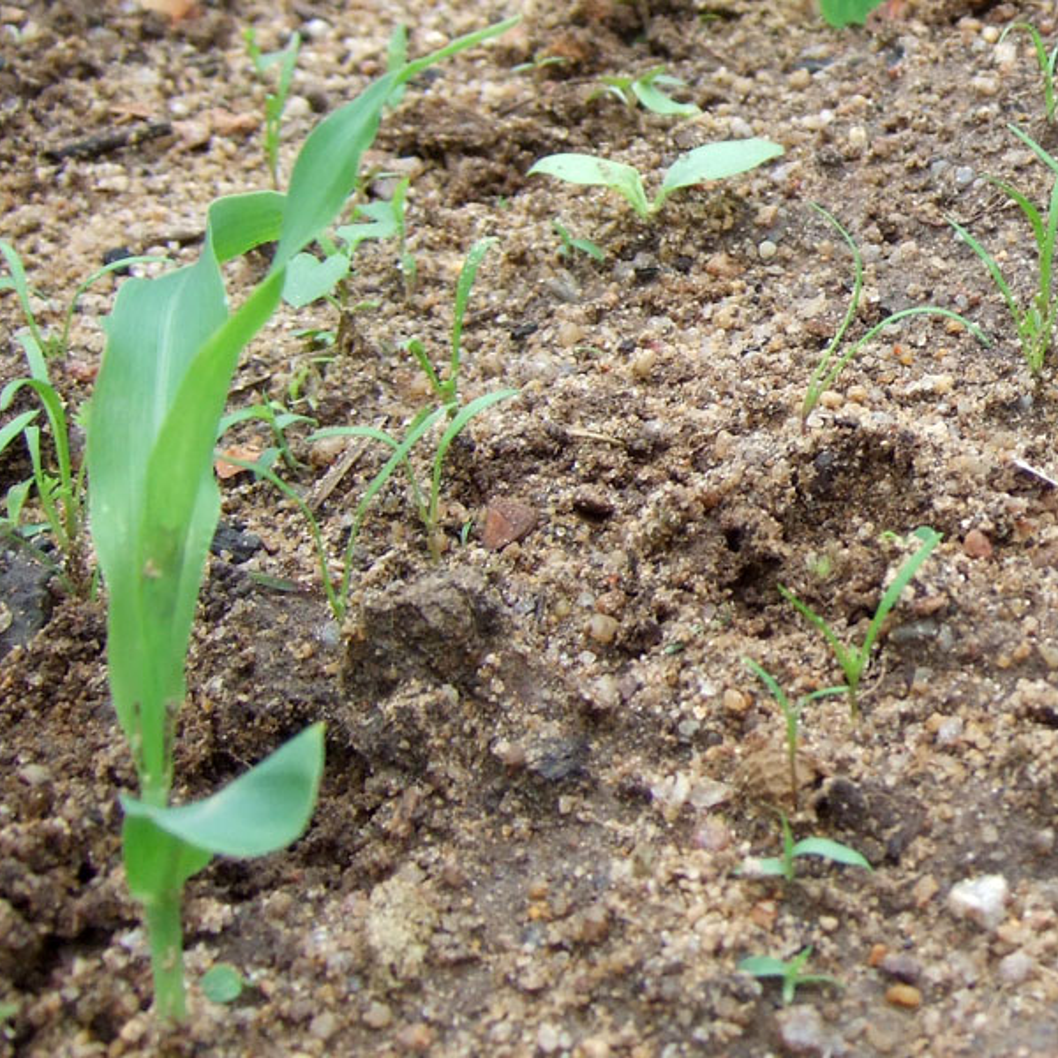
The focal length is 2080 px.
How far do you reckon the tiny green sprout at column 674, row 175 is from point column 676, row 519?
1) 4.2 cm 2) 8.2 cm
2)

Can you see whether the tiny green sprout at column 674, row 175 or the green seedling at column 180, row 514 is farther from the camera?
1) the green seedling 2) the tiny green sprout
2)

So how much further back is point column 533, row 298 than point column 676, row 519, then?
1) 6.3 cm 2) 13.5 cm 3) 2.9 cm
1)

